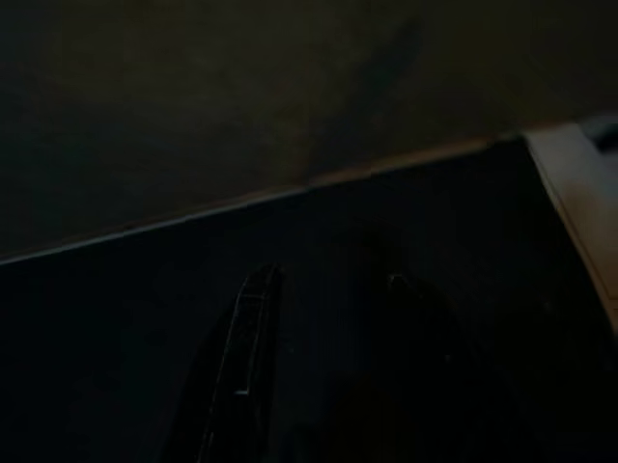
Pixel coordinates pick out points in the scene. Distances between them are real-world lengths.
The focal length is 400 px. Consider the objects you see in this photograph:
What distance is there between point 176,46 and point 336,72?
178 mm

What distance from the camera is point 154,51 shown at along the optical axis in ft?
1.10

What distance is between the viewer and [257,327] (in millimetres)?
79

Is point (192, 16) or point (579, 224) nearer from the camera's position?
point (192, 16)

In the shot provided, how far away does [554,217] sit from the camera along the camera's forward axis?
0.82m

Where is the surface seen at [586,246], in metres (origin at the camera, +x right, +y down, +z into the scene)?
(0.568, 0.040, 0.805)

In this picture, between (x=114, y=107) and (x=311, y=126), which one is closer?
(x=114, y=107)

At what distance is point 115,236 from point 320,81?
1.541 feet

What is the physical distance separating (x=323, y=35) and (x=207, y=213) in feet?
1.40

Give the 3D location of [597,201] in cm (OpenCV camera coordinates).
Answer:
(61.6, -5.6, 84.2)

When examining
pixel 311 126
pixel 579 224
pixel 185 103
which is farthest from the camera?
pixel 579 224

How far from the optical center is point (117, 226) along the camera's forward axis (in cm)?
67.9

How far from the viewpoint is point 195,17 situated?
317 mm

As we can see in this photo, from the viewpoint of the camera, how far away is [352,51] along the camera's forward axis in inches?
16.36

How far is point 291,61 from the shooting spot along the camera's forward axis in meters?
0.40

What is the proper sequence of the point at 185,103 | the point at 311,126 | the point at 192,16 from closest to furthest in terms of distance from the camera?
the point at 192,16 < the point at 185,103 < the point at 311,126

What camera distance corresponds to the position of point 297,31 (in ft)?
1.20

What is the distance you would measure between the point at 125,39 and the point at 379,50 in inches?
9.96

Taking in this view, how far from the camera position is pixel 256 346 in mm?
75

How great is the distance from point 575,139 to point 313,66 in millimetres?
749

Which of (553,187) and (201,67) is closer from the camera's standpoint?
(201,67)

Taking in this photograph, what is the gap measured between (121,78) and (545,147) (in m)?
0.86

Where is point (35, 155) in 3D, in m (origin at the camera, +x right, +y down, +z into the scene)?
(-0.303, -0.078, 0.427)
